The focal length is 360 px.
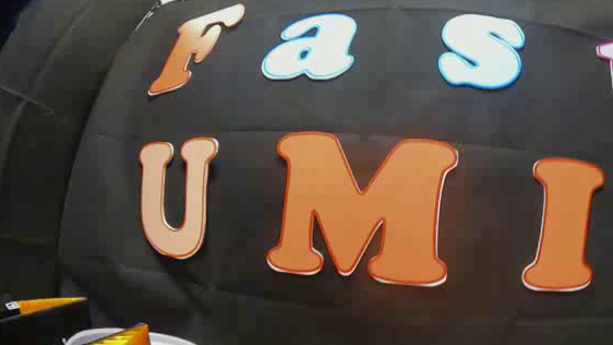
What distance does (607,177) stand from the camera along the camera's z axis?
0.525m

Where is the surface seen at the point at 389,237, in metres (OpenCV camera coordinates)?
(0.150, 0.131, 0.625)

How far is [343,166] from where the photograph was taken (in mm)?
687

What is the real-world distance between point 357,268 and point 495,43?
2.034 feet

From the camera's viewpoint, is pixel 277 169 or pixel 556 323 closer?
pixel 556 323

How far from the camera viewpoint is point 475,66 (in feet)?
2.214

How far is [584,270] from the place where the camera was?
0.492m

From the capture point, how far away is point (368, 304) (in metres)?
0.623

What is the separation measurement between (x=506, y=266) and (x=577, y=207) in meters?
0.194

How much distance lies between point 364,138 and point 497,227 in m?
0.318

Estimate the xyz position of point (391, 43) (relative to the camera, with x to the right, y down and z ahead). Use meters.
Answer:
(0.159, -0.335, 0.757)

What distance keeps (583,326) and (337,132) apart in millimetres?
658

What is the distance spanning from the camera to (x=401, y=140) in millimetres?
670

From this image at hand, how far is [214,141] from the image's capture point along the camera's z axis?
810 mm

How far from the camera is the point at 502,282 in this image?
54.5 cm

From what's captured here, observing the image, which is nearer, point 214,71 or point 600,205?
point 600,205

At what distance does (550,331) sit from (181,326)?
0.801 metres

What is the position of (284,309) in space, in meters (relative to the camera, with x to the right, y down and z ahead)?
(-0.058, 0.300, 0.679)

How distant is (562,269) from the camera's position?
508 mm

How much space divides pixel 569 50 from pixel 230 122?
0.786m

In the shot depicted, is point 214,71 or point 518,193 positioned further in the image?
point 214,71
